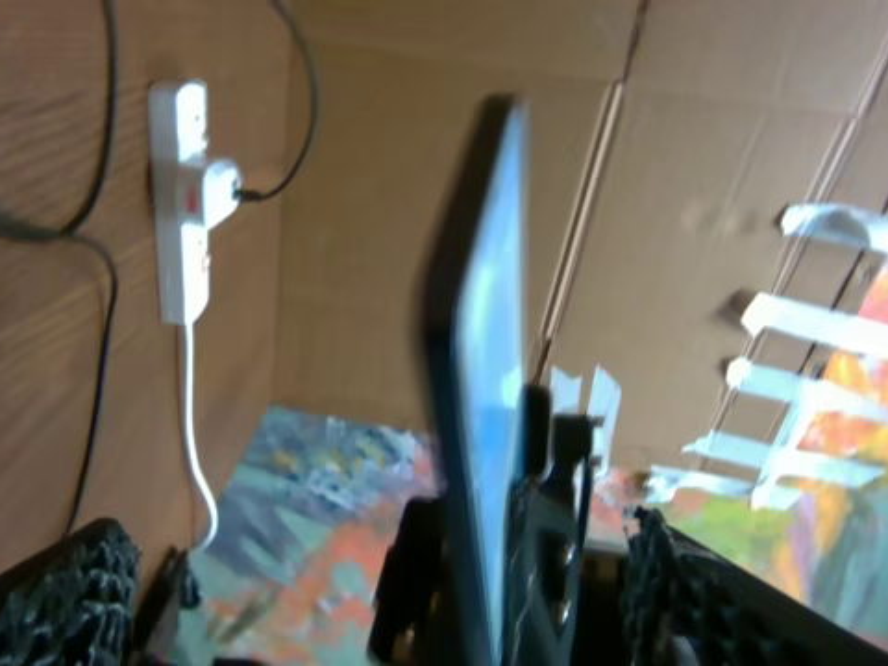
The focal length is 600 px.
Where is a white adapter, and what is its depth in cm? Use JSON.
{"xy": [193, 182], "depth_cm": 47.1}
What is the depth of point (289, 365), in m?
1.03
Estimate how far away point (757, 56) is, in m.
0.76
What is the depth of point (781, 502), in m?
1.05
